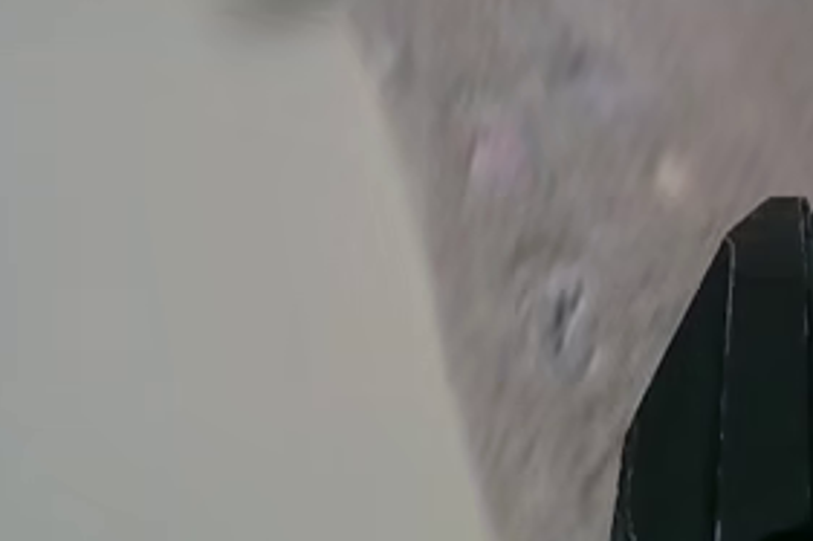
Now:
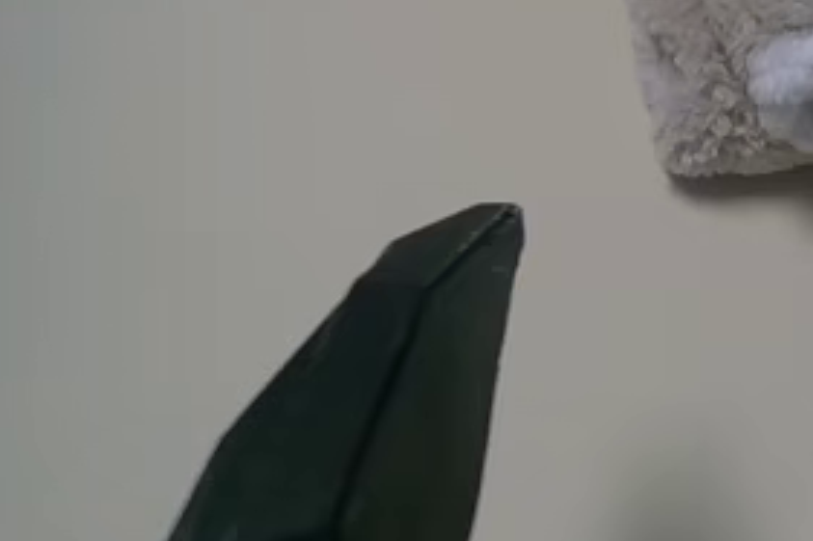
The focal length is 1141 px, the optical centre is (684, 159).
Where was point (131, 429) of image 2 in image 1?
out of view
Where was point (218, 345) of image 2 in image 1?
out of view
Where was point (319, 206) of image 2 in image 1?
out of view
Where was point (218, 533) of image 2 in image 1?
on the gripper
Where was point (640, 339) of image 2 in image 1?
out of view
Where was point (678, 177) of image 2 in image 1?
out of view
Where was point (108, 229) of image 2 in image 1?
out of view
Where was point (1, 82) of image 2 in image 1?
out of view
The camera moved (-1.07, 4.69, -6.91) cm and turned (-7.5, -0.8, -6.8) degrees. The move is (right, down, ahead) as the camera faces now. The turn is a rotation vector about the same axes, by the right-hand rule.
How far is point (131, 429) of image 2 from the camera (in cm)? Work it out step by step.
Match in image 1: out of view, so can't triangulate
Estimated depth ~ 17.0 cm
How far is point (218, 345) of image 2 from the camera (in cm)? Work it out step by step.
Match in image 1: out of view, so can't triangulate
Estimated depth ~ 17.8 cm
